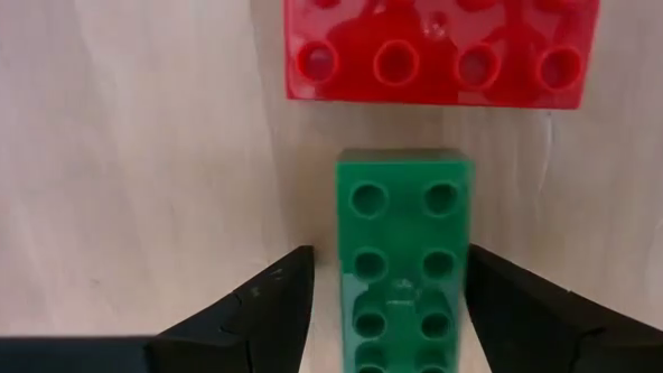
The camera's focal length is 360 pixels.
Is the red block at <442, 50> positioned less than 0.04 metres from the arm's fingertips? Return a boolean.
false
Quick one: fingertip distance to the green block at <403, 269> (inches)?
roughly 0.9 inches
